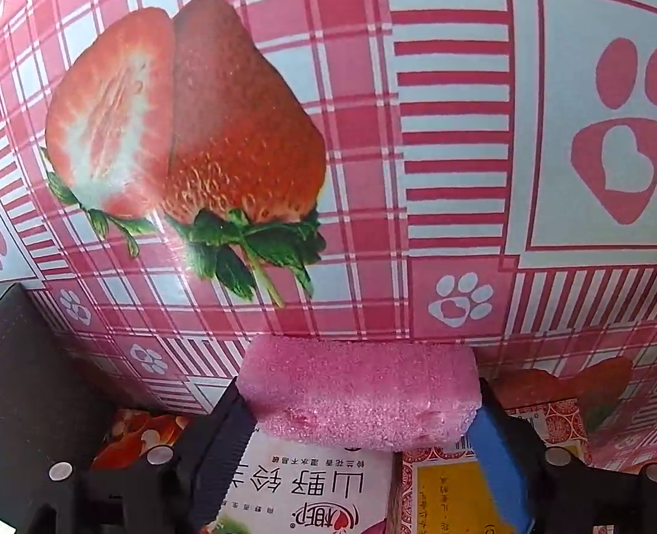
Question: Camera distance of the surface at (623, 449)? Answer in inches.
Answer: 5.9 inches

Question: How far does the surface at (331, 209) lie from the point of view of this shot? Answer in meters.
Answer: 0.086 meters

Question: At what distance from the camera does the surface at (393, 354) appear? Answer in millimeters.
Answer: 106 millimeters

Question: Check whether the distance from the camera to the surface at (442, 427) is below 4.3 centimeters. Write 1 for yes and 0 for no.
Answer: 0

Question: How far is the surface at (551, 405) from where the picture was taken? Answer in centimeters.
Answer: 12.2 centimeters

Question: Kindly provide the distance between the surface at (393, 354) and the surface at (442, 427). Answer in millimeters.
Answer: 28 millimeters

